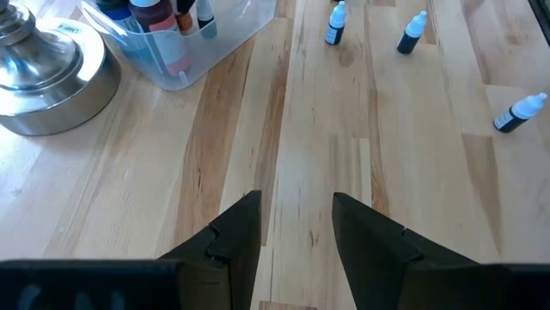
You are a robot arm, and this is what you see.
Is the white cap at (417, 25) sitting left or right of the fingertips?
right
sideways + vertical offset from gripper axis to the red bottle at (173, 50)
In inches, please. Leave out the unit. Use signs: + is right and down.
(-4.2, -2.4)
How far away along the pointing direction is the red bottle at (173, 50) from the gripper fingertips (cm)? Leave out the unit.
17.6
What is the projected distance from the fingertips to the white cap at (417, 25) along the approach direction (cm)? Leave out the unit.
23.9
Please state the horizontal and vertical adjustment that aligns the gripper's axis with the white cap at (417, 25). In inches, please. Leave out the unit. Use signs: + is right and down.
(5.6, -3.5)
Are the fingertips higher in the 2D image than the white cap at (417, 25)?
no
